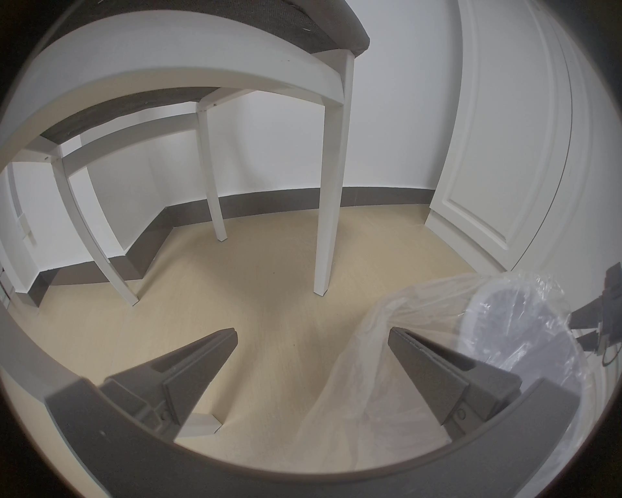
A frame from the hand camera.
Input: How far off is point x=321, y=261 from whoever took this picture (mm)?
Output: 312 millimetres
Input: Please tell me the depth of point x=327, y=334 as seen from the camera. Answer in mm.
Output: 304 millimetres
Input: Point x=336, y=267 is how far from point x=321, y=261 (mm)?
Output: 145 millimetres
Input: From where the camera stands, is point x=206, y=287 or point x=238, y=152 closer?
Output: point x=206, y=287
